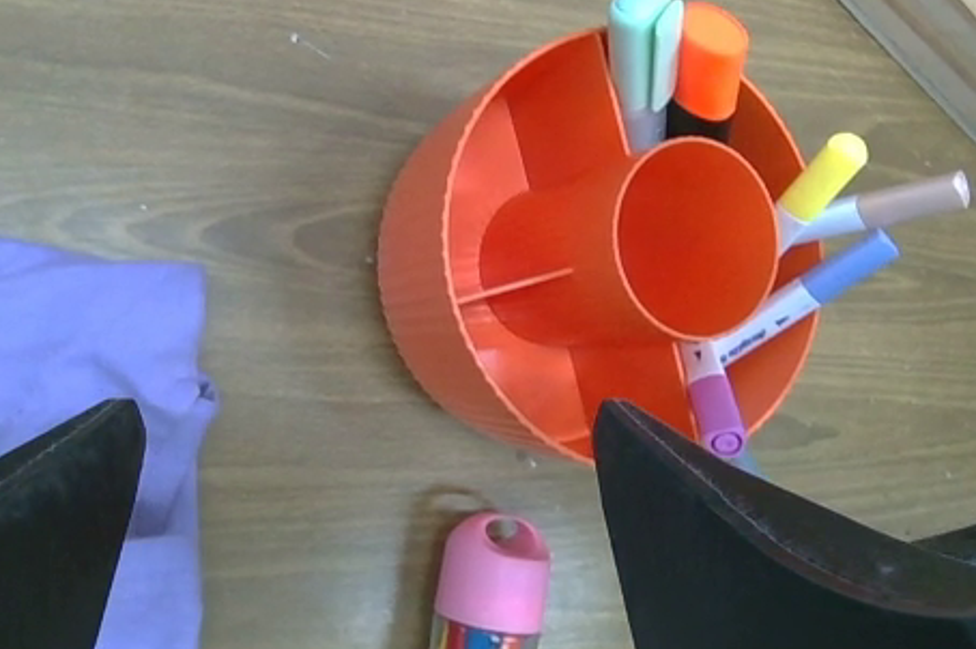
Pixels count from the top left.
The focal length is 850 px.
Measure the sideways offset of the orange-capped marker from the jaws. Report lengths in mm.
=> 103 mm to the right
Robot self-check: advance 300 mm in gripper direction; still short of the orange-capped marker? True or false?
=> false
